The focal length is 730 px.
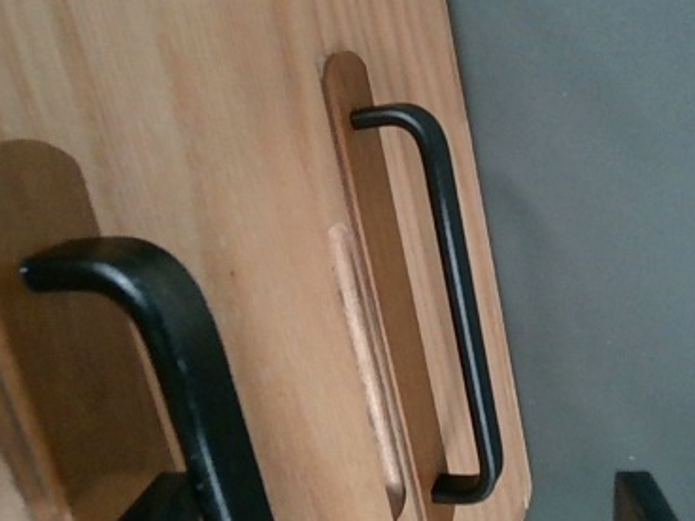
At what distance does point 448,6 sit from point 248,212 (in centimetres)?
21.6

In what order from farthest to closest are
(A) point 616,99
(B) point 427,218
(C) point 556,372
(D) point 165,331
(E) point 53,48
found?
(C) point 556,372 > (A) point 616,99 > (B) point 427,218 > (E) point 53,48 > (D) point 165,331

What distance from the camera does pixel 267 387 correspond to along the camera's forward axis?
0.218m

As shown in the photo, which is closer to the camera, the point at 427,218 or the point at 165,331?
the point at 165,331

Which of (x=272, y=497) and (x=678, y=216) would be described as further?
(x=678, y=216)

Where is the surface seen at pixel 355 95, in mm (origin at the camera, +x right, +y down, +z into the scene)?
(4, -62, 275)

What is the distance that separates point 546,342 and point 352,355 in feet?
0.638

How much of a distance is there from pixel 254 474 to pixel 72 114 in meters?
0.086

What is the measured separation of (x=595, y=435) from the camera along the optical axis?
0.425m

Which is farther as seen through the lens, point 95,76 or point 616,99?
point 616,99

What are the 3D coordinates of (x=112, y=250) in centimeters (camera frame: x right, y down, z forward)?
(-4.3, -0.2, 14.2)

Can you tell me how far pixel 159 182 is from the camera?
0.185m

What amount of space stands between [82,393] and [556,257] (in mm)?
297

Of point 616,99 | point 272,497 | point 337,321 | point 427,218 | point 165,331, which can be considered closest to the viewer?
point 165,331

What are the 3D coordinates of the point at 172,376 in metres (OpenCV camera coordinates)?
(-0.031, 0.021, 0.139)

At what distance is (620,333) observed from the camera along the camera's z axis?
0.394 metres

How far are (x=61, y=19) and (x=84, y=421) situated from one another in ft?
0.278

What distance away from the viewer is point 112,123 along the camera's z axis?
6.81 inches

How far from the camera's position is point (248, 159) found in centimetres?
21.7

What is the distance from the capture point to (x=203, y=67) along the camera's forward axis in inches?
7.96

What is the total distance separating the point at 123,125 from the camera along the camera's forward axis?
0.176 meters

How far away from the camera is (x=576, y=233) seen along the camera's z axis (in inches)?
15.20

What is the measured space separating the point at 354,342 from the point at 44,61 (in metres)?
0.147
